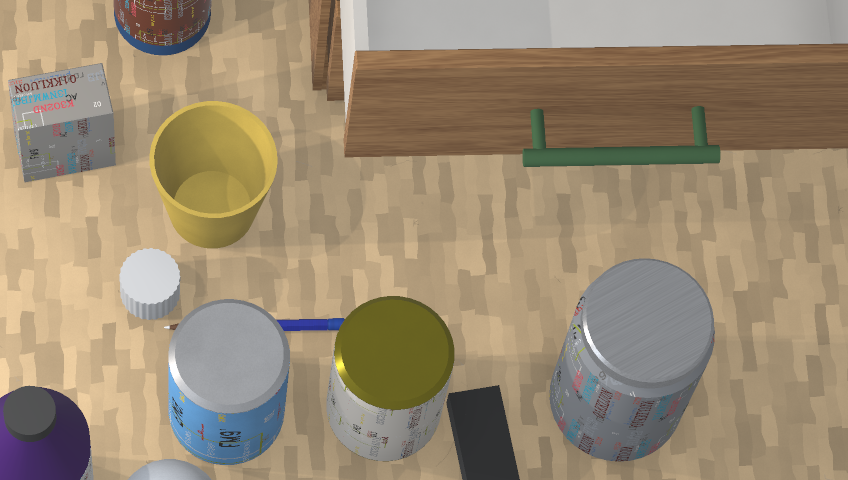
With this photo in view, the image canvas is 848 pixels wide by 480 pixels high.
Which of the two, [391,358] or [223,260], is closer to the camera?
[391,358]

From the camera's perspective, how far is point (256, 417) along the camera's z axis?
1.827 m

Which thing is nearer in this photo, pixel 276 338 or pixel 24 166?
pixel 276 338

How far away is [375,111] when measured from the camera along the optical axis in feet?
5.818

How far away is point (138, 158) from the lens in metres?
1.980

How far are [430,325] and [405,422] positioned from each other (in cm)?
6.2

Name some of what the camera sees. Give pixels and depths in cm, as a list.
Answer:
- jar [632,359]: 179.2 cm

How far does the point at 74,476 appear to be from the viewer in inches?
69.53

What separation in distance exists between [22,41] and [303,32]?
0.619ft

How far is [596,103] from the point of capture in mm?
1780

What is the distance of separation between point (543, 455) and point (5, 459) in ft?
1.202

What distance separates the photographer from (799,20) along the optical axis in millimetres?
1893

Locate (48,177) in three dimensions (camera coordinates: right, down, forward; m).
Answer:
(-0.247, -0.041, 1.968)

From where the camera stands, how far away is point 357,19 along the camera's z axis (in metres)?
1.756

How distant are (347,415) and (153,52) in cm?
30.8

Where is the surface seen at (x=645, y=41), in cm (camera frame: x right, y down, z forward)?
(13.9, -12.5, 187.9)

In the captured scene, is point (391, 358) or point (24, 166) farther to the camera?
point (24, 166)

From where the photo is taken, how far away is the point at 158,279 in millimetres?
1918
